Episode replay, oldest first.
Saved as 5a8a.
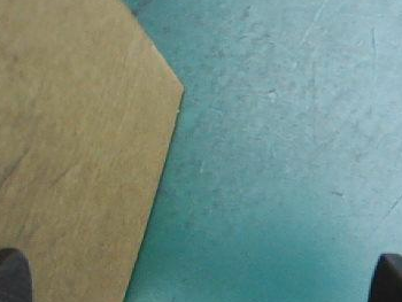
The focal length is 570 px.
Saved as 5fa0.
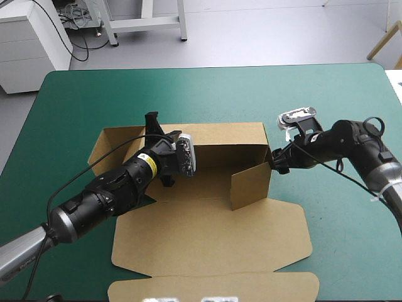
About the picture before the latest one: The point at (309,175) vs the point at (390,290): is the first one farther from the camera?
yes

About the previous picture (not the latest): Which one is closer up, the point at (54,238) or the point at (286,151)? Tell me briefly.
The point at (54,238).

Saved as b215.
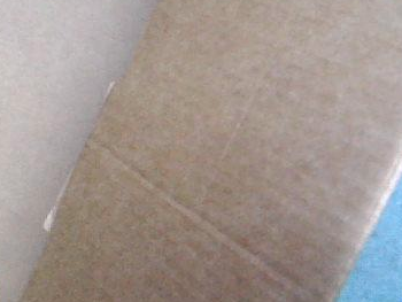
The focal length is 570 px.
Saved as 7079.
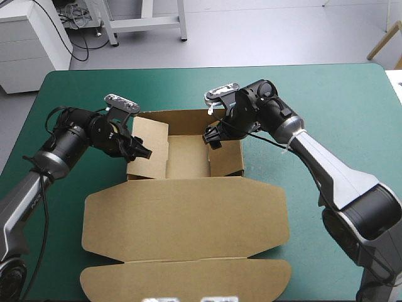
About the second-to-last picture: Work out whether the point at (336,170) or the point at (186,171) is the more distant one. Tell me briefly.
Farther: the point at (186,171)

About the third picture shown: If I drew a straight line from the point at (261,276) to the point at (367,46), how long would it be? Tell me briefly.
Around 6.2 cm.

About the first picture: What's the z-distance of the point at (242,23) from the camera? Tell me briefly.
The point at (242,23) sits about 24.7 cm away.

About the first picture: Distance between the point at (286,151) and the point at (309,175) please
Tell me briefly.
Estimated: 1.4 cm.

